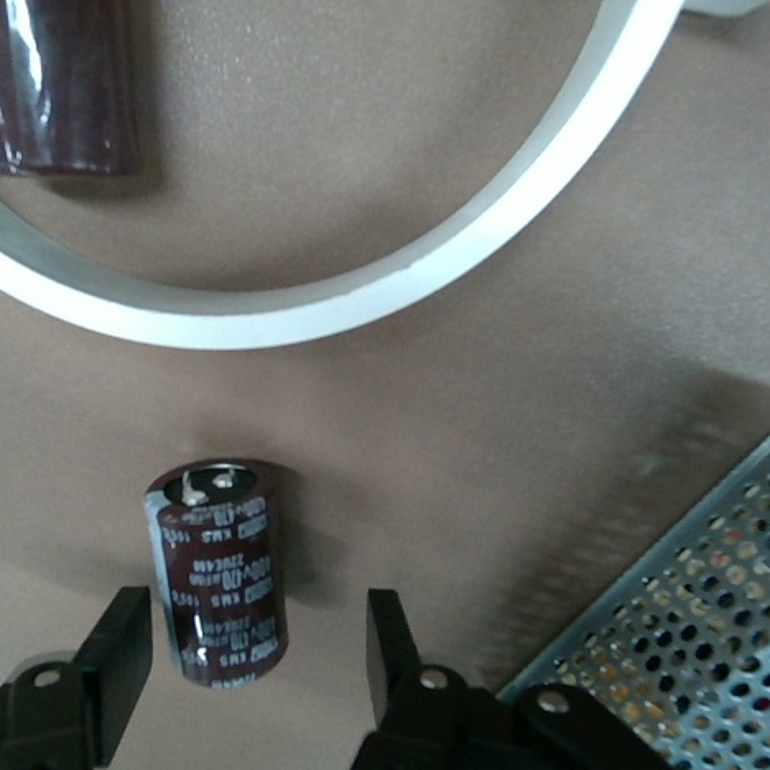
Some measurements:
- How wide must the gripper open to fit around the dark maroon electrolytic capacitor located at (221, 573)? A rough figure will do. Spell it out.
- one inch
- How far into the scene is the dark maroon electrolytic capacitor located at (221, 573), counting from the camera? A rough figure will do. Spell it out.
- five inches
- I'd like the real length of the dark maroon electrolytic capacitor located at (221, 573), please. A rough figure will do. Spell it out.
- two inches
